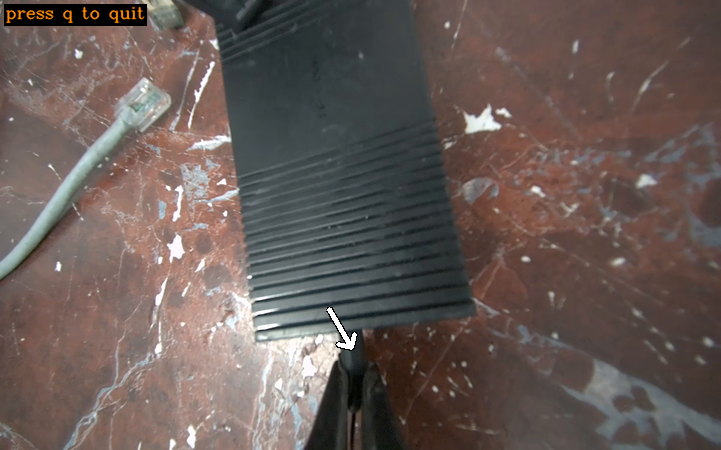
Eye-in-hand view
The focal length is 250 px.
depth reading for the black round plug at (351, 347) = 9 cm
